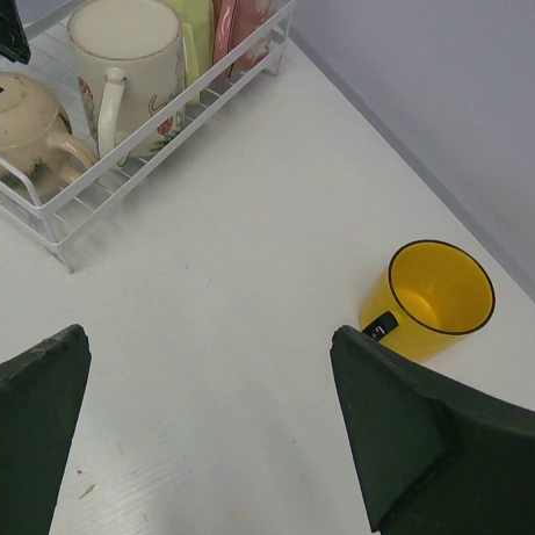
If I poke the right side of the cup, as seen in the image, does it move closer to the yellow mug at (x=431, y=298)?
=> No
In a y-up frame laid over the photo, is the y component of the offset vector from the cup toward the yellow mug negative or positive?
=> Negative
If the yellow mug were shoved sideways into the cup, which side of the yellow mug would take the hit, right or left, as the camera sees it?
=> Left
